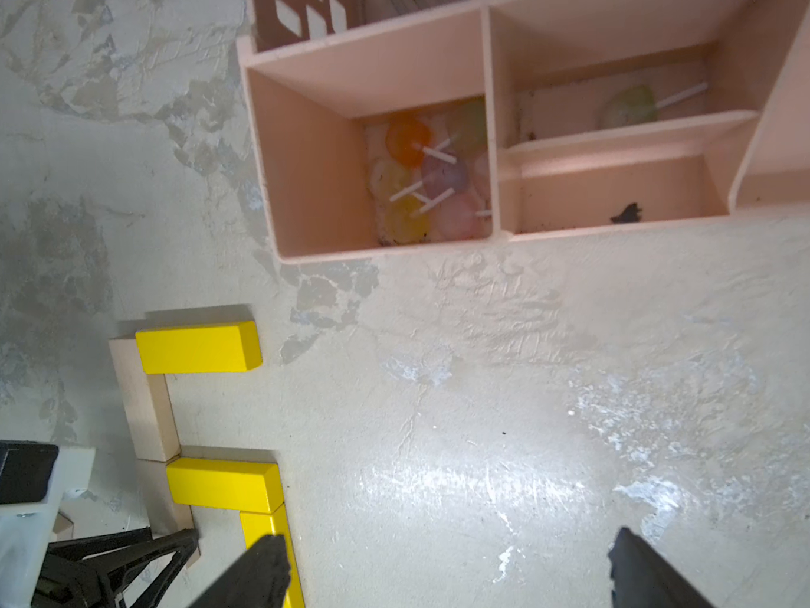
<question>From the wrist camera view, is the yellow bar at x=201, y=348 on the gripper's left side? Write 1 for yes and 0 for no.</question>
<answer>1</answer>
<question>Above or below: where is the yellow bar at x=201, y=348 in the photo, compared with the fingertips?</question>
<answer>above</answer>
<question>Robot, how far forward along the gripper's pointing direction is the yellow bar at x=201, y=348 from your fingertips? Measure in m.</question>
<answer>0.177 metres</answer>
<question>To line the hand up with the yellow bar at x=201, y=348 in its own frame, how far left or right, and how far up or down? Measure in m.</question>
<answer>left by 0.171 metres and down by 0.037 metres</answer>
